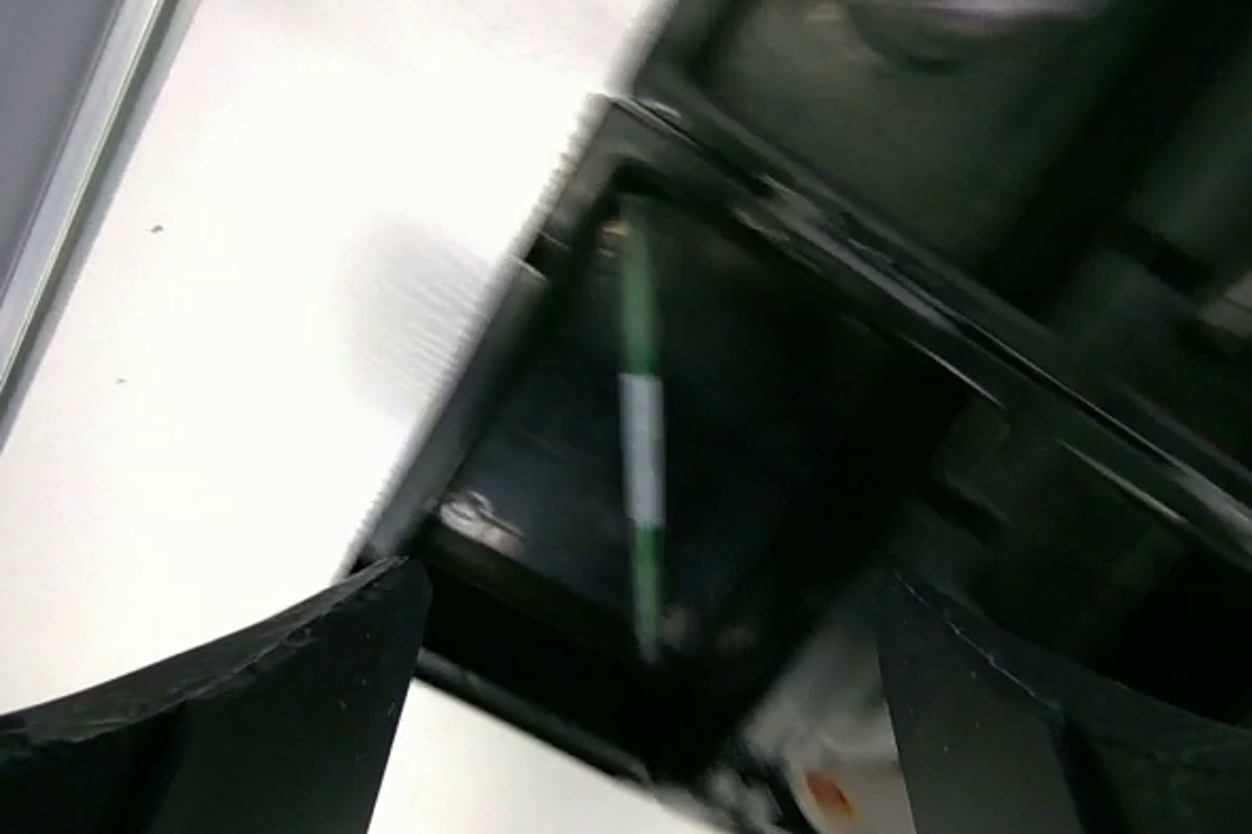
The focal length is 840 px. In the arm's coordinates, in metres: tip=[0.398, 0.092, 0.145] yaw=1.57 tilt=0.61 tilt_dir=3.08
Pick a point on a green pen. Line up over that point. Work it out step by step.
Green pen: pixel (639, 383)
Going straight down, the gripper lands at: (646, 434)
Offset right in the picture ≈ -0.002 m
Offset up in the picture ≈ 0.017 m
Picture right, in the arm's axes = (cos(yaw), sin(yaw)) = (cos(1.57), sin(1.57)) = (0.001, 1.000)
Picture up, in the arm's axes = (-sin(yaw), cos(yaw)) = (-1.000, 0.001)
Move = offset right × picture right + offset up × picture up = -0.002 × (0.001, 1.000) + 0.017 × (-1.000, 0.001) = (-0.017, -0.002) m
New position = tip + move = (0.398, 0.092) + (-0.017, -0.002) = (0.381, 0.090) m
Length of the move = √((-0.017)² + (-0.002)²) = 0.017 m
Lined up before moving (within 0.02 m)? 0.017 < 0.02, so yes
